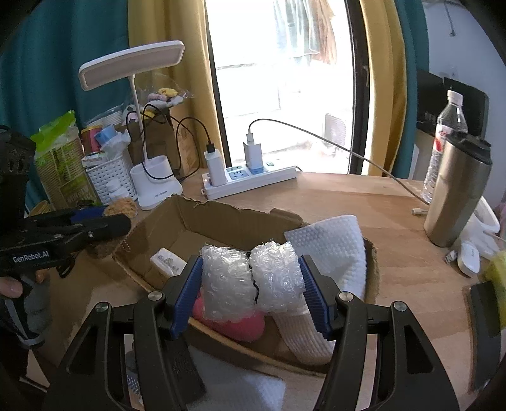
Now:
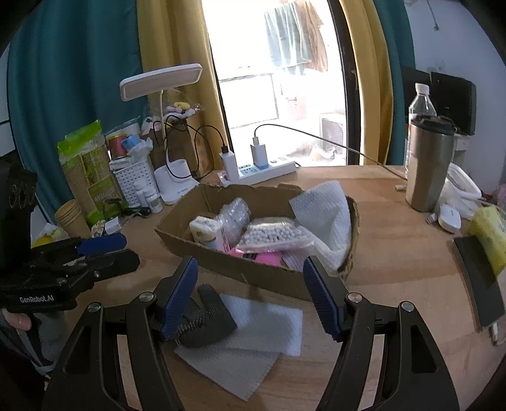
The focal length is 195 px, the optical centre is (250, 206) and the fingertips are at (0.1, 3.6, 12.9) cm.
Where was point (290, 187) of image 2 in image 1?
[286, 215]
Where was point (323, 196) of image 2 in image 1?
[333, 235]
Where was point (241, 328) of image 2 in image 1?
[211, 393]
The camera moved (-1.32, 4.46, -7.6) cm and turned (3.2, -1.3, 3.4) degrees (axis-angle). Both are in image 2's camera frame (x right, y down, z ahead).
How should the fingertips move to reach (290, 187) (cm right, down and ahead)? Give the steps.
Same point in image 1: (286, 215)
Lens distortion: small
With the camera's turn undone = (286, 215) rotated by (-3.2, 1.3, -3.4) degrees = (292, 224)
Disparity in y = 224 - 187 = 37 px
Pixels from centre = 224 - 206 = 18 px
Depth = (focal length * move down - pixels from centre * move ahead) / disparity = (195 * 4.46 - 18 * (-7.6)) / 37 = (869.7 - (-136.8)) / 37 = 1006.5 / 37 = 27.2 cm
Right of the camera = (x - centre x) * depth / focal length = (290 - 250) * 27.2 / 195 = 5.6 cm
Down from the camera = (y - centre y) * depth / focal length = (187 - 206) * 27.2 / 195 = -2.7 cm
From the fingertips = (right, down, depth) - fingertips = (5.6, -2.7, 27.2) - (0.1, 3.6, 12.9) = (5.5, -6.3, 14.3) cm
Would the fingertips close on that exact spot? no
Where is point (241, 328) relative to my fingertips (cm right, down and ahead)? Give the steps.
Same point in image 1: (211, 393)
Lens distortion: too large to triangulate
Depth ~ 18.3 cm
Right of the camera ~ -1.0 cm
Down from the camera ~ 13.3 cm
From the fingertips = (right, down, depth) - fingertips = (-1.0, 13.3, 18.3) - (0.1, 3.6, 12.9) = (-1.1, 9.7, 5.4) cm
Would the fingertips close on that exact spot? no
